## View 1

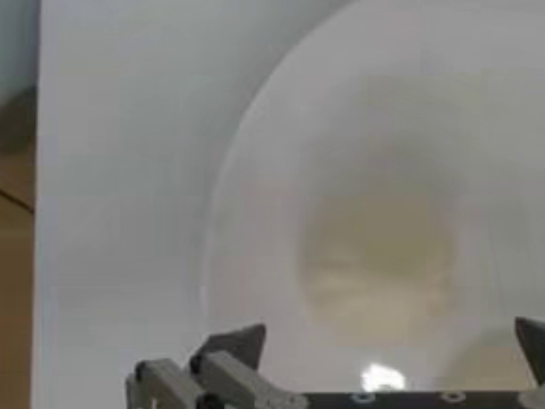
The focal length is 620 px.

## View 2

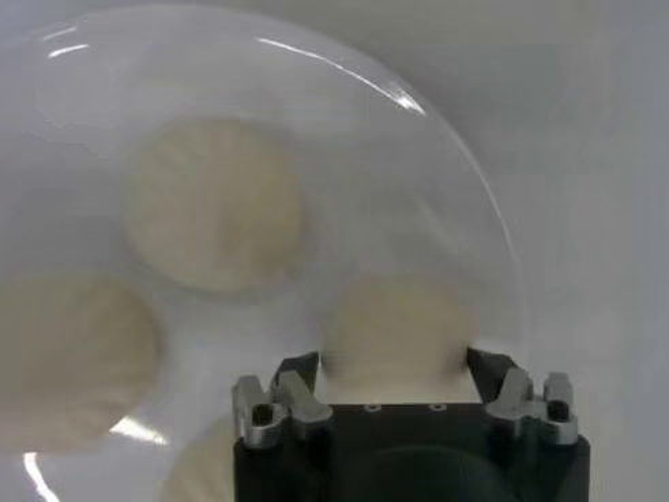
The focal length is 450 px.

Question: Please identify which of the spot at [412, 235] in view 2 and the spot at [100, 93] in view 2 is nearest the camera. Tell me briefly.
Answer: Going with the spot at [100, 93] in view 2.

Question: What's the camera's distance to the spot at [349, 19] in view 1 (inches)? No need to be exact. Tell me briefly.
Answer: Estimated at 11 inches.

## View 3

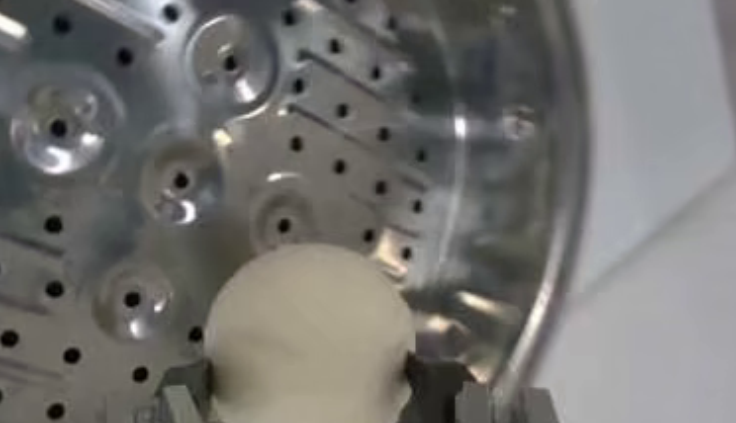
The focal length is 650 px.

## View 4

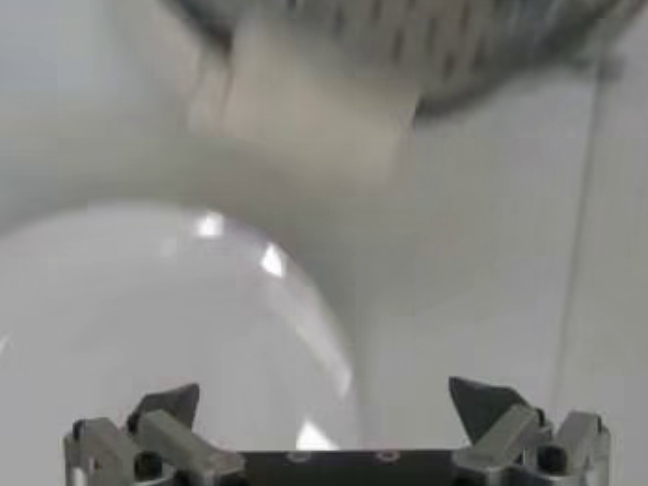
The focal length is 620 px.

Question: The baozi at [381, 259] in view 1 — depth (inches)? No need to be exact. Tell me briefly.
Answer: 12 inches.

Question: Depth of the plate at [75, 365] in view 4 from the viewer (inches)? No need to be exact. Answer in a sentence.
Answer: That's 16 inches.

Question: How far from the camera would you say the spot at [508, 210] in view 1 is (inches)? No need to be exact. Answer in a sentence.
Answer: It's about 12 inches away.

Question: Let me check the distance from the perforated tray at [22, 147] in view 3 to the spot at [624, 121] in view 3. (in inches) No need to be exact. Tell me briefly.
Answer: 21 inches

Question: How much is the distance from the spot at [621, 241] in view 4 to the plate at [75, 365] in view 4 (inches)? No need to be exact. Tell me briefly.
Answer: Around 18 inches.

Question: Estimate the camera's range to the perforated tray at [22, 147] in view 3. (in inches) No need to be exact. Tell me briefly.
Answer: Close to 9 inches.

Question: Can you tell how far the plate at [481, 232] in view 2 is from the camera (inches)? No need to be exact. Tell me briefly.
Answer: Close to 9 inches.

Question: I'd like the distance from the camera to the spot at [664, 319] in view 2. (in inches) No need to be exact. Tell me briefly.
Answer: 11 inches or so.

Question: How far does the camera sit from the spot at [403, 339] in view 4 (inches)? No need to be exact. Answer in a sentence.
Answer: I'd say 19 inches.

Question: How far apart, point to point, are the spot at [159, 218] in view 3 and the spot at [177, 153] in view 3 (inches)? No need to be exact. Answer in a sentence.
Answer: My estimate is 1 inch.

